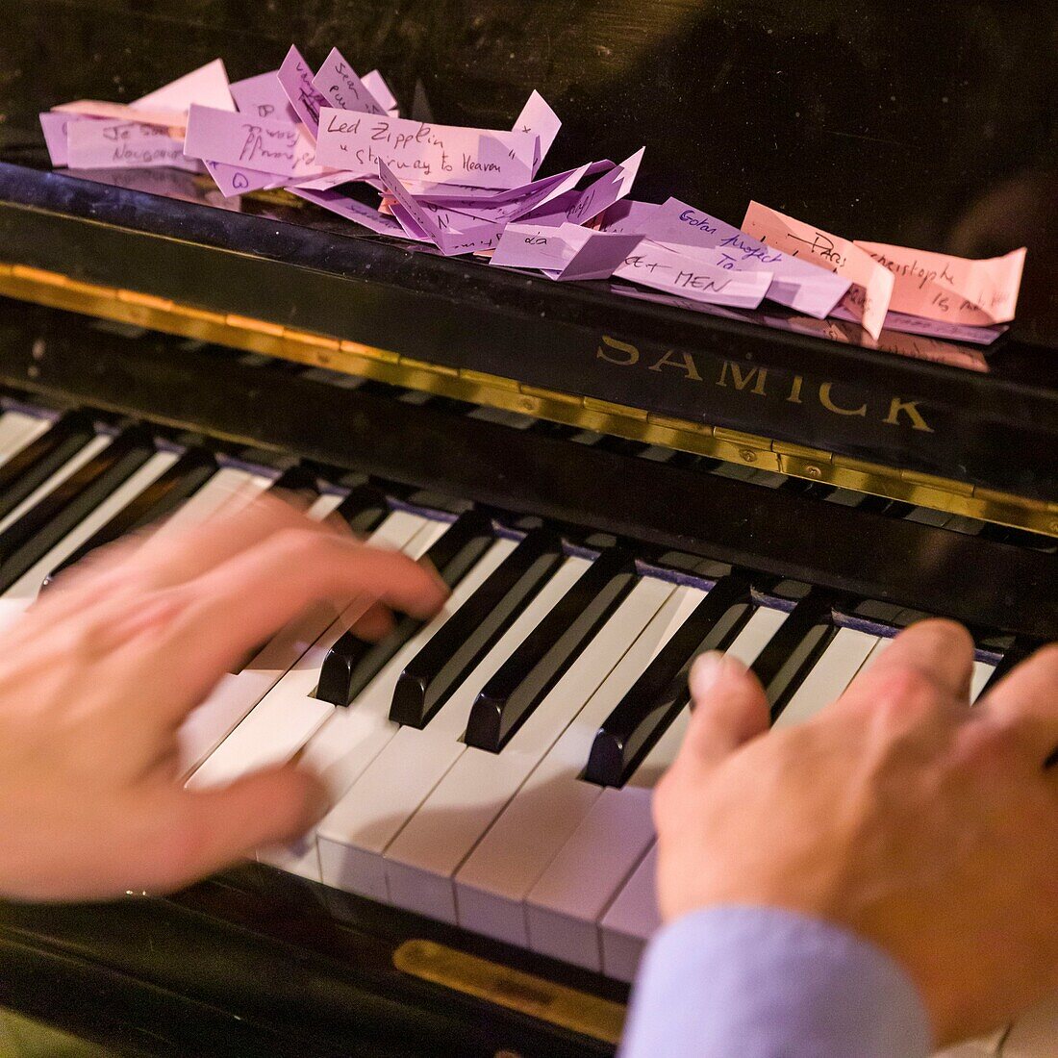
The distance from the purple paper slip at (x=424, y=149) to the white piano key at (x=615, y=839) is 26.6 cm.
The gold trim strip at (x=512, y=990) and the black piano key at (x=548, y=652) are 12.6 cm apart.
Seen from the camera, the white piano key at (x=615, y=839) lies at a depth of 67.0 cm.
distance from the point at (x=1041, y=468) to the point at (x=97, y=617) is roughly 31.2 cm
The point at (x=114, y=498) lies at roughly 85.9 cm from the camera.
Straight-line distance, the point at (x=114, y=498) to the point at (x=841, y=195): 33.1 cm.
